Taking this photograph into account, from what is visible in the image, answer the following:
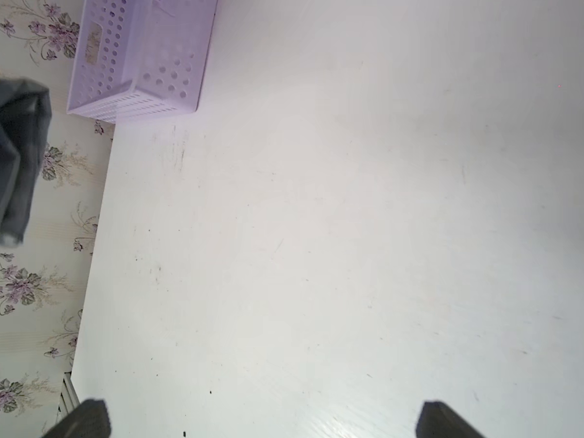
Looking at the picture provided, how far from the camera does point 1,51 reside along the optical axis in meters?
0.50

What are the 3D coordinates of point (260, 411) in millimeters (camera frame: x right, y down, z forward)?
(-26, 145, 255)

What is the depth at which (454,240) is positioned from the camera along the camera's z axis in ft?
0.60

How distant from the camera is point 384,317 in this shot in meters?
0.20

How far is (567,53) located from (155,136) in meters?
0.43

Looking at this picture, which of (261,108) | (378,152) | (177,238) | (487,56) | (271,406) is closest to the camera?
(487,56)

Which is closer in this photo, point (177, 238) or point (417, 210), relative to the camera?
point (417, 210)

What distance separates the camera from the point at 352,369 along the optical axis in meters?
0.21

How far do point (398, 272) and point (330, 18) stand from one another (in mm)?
186

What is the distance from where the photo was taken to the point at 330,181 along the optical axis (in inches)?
9.45

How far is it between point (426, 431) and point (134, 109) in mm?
446

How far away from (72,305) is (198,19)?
59.1cm

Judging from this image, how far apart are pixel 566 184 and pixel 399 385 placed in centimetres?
12.2

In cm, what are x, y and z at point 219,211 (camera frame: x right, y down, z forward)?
(-7.4, -0.7, 32.1)

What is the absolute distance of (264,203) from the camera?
281 millimetres

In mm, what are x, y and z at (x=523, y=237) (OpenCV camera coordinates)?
(106, 8, 166)

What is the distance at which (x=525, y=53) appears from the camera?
177 mm

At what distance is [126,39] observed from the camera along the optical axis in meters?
0.58

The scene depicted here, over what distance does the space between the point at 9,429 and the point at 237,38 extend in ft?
2.63

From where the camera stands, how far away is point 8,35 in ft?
1.65

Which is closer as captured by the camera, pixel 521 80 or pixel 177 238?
pixel 521 80

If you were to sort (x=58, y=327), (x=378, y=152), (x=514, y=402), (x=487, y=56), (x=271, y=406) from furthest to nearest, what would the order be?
(x=58, y=327) > (x=271, y=406) > (x=378, y=152) > (x=487, y=56) > (x=514, y=402)

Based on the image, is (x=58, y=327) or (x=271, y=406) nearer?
(x=271, y=406)
